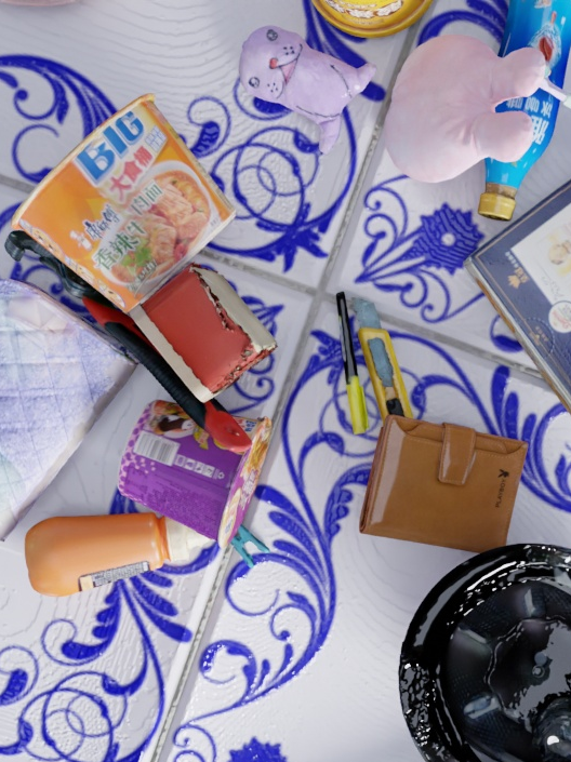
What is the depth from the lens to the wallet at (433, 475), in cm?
85.4
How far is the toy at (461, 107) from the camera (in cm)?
79.8
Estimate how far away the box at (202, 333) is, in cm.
77.2
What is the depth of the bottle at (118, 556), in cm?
83.2
